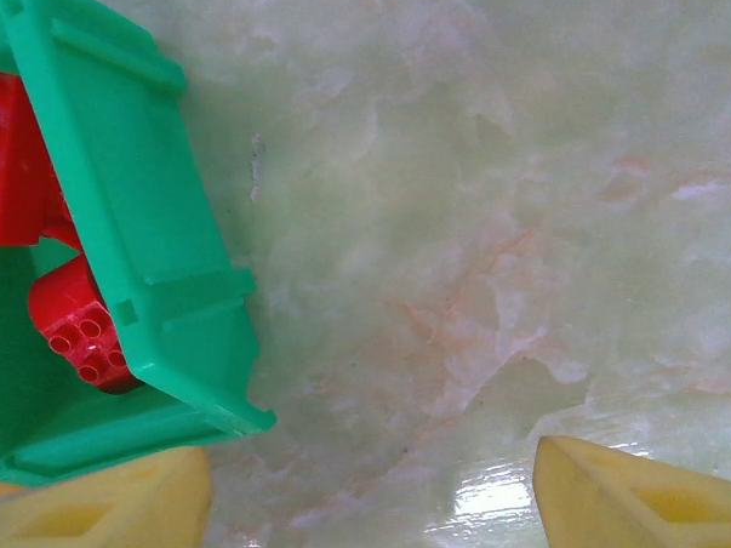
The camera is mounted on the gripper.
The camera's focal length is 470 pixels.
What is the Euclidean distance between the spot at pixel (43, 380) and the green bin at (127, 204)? 0.125 m
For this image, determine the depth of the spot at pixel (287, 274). 0.201 m
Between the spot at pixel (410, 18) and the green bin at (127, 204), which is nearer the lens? The green bin at (127, 204)
